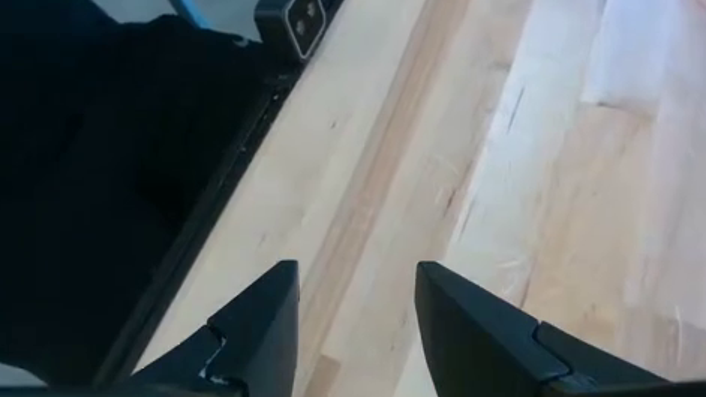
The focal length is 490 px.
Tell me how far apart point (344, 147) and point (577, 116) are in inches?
5.72

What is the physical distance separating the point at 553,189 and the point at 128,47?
59.3cm

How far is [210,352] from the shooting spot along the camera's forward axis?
0.06 m

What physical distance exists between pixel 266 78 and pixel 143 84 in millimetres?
329

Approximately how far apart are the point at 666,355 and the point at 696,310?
0.093 ft

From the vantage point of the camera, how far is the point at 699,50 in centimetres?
31.9

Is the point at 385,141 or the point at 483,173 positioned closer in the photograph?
the point at 483,173

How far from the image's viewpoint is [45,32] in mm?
592

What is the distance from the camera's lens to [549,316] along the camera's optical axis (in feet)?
0.82

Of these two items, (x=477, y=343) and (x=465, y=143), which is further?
(x=465, y=143)

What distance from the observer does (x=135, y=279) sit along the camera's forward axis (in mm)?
480

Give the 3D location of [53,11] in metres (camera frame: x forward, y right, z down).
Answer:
(0.609, -0.390, -0.244)

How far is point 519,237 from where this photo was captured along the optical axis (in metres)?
0.27

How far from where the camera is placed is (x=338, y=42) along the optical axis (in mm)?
370

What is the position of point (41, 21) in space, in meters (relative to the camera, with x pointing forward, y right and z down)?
(0.591, -0.395, -0.224)

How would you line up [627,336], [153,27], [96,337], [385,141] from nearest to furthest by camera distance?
[627,336] → [385,141] → [96,337] → [153,27]

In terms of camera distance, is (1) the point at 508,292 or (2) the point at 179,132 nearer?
(1) the point at 508,292

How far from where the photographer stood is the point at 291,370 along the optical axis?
93mm

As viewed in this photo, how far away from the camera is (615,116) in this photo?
0.996ft

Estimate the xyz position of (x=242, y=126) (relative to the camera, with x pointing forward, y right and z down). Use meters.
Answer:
(0.342, -0.079, -0.051)

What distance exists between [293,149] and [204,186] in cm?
6.4

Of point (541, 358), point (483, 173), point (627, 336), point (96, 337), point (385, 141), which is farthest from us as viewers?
point (96, 337)

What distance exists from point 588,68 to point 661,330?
16.9cm
